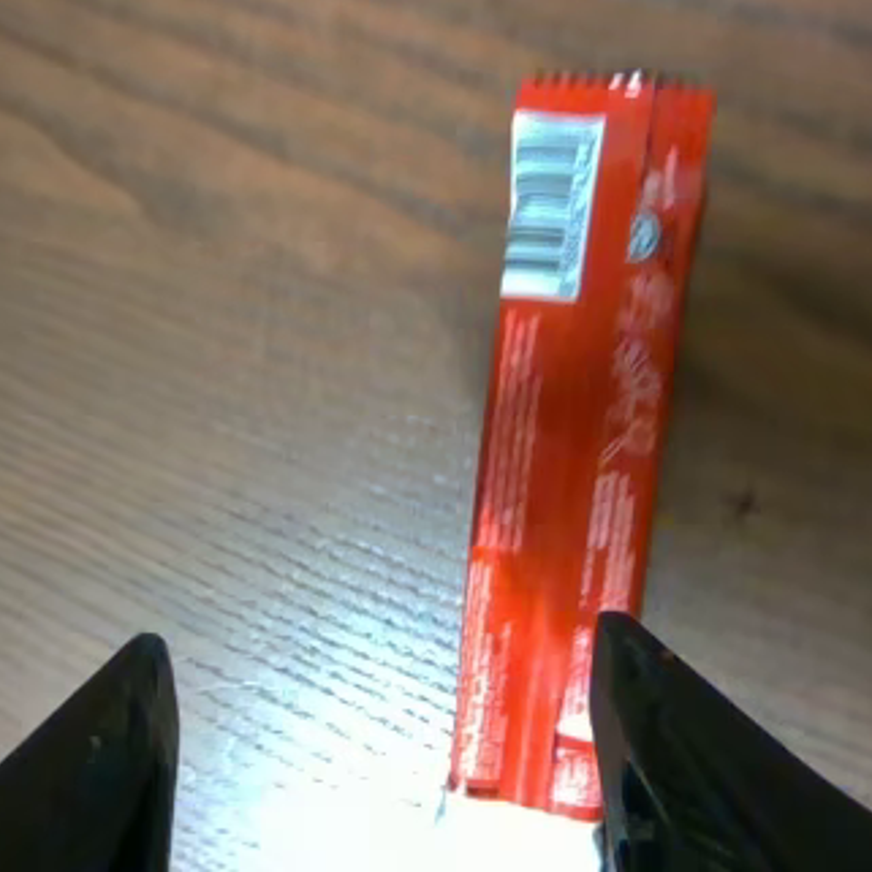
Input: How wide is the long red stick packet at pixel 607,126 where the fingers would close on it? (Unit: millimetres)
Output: 29 mm
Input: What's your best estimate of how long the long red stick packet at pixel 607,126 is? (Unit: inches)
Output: 5.1 in
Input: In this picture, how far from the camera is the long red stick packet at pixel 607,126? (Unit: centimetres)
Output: 15.1 cm
